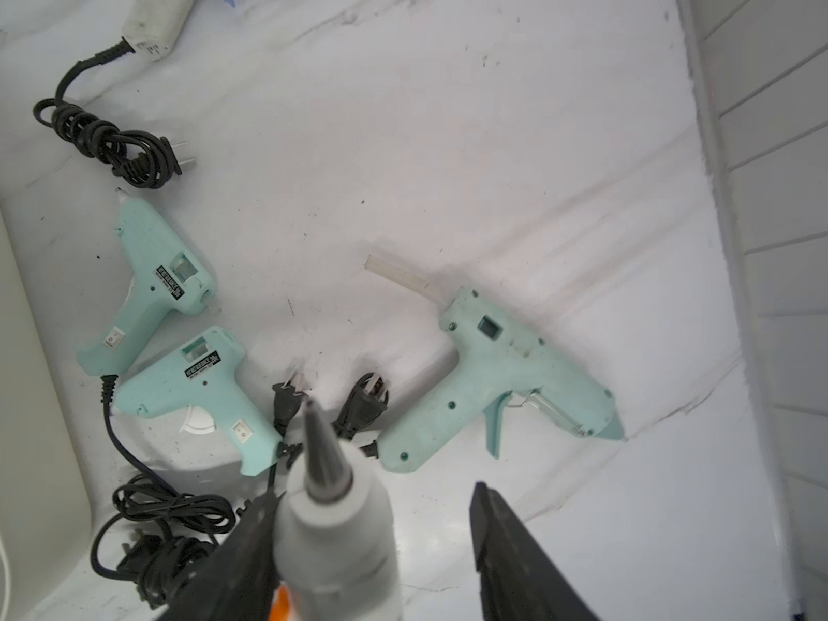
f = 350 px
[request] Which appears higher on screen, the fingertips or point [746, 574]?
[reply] The fingertips
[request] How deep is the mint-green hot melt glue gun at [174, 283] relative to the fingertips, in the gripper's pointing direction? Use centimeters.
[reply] 19.0 centimeters
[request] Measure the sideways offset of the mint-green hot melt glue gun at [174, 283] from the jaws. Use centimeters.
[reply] 16.5 centimeters left
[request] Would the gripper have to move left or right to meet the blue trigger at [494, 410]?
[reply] Right
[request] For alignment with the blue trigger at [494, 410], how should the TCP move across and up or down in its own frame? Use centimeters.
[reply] 8.8 centimeters right, 9.9 centimeters down
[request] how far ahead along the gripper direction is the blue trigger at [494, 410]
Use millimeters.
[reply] 149 millimeters
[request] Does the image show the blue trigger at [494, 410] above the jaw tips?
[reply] Yes
